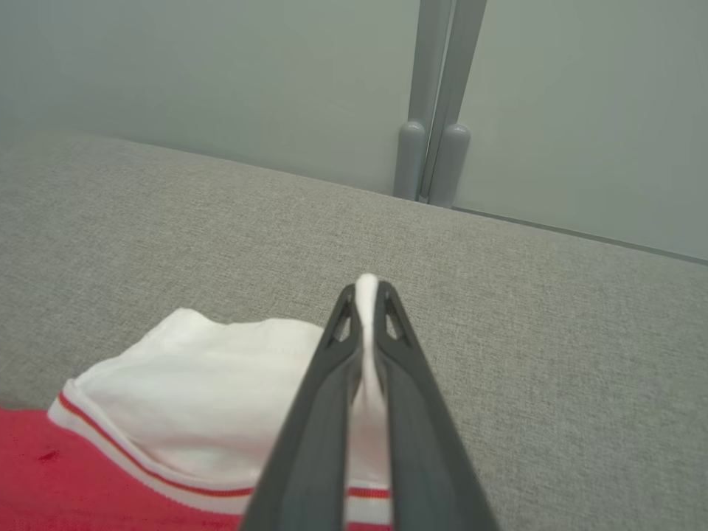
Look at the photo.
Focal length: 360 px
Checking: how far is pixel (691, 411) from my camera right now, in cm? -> 17.4 centimeters
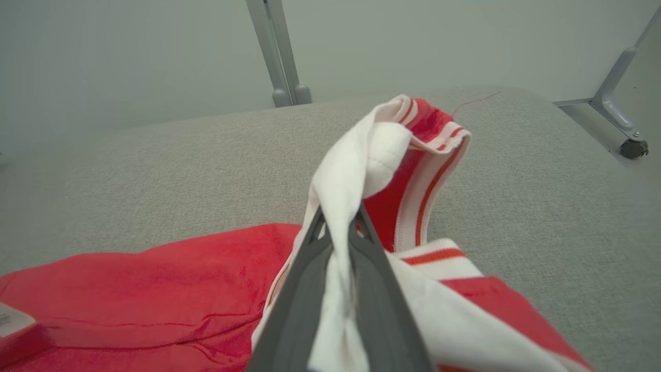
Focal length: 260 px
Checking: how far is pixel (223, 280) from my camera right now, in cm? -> 19.9 centimeters
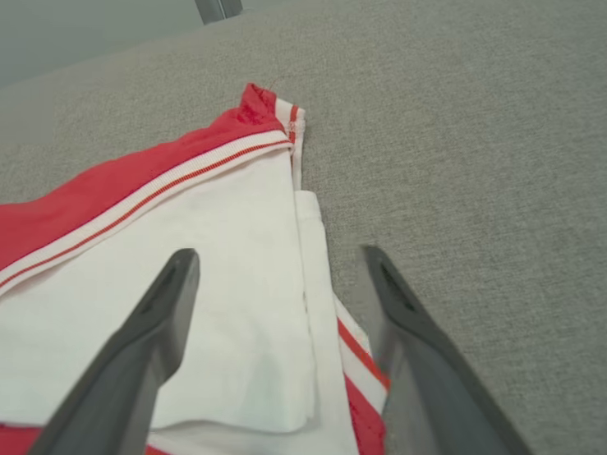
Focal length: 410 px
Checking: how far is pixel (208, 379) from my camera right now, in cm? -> 14.9 centimeters
